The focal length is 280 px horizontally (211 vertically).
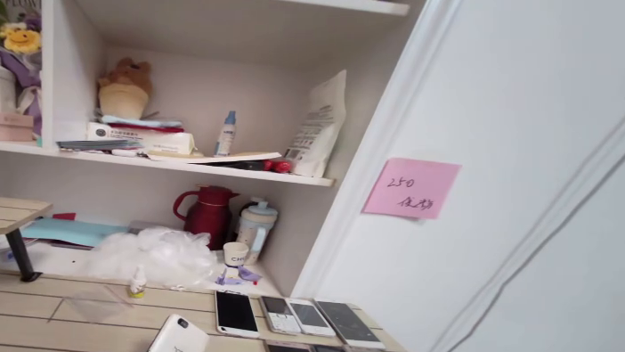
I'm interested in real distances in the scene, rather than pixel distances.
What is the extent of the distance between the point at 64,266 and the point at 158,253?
0.758 feet

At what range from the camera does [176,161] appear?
1.677 feet

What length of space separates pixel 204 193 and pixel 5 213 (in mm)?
530

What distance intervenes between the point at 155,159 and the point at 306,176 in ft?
0.990

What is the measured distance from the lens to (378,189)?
648 mm

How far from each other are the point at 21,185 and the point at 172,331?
0.839 meters

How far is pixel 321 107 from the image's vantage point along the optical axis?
702mm

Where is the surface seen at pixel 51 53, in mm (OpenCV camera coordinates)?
(-394, -279, 374)

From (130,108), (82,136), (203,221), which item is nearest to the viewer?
(82,136)

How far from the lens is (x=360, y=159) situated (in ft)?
1.992

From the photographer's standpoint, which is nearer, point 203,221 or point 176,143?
point 176,143

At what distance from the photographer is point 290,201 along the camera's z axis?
31.79 inches

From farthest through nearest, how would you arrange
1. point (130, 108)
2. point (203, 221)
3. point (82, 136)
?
1. point (203, 221)
2. point (130, 108)
3. point (82, 136)

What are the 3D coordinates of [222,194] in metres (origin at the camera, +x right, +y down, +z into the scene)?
(-0.234, 0.060, 0.801)

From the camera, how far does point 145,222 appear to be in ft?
2.677

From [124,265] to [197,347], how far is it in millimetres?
351

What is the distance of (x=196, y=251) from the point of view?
638 millimetres

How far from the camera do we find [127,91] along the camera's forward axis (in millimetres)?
613

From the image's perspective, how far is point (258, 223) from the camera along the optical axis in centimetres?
76.8

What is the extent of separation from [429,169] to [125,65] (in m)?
0.752

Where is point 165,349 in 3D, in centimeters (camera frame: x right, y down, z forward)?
(-13.2, 23.6, 23.3)

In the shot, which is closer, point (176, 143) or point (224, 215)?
point (176, 143)

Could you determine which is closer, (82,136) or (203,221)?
(82,136)
